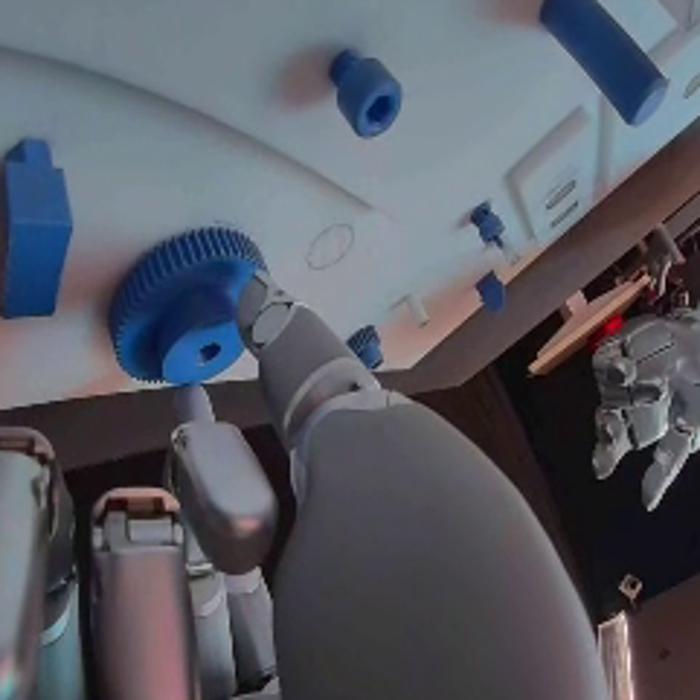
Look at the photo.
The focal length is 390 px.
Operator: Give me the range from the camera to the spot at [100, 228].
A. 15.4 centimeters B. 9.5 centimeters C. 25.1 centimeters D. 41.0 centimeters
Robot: B.
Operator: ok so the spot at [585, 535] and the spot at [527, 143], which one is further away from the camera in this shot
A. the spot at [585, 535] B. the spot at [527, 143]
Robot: A.
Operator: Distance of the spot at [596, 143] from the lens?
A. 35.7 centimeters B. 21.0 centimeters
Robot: B.
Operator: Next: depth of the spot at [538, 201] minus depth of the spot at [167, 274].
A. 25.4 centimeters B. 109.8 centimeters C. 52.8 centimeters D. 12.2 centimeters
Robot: D.
